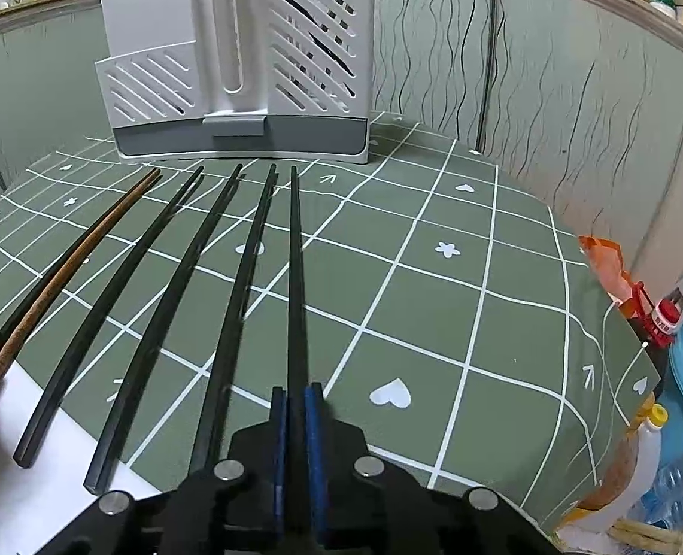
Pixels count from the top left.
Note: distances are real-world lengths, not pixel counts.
the spot at (x=138, y=168) ↔ the spot at (x=344, y=109) distance: 193 millimetres
the spot at (x=262, y=180) / the spot at (x=574, y=121) distance: 625 millimetres
camera-nearest of the spot at (x=211, y=429) and the spot at (x=262, y=180): the spot at (x=211, y=429)
the spot at (x=356, y=170) camera depth: 287 millimetres
deeper of the spot at (x=138, y=168) and the spot at (x=574, y=121): the spot at (x=574, y=121)
Euclidean distance the spot at (x=211, y=429) to the spot at (x=13, y=287): 178 millimetres
farther of the spot at (x=344, y=109) and the spot at (x=13, y=287): the spot at (x=344, y=109)
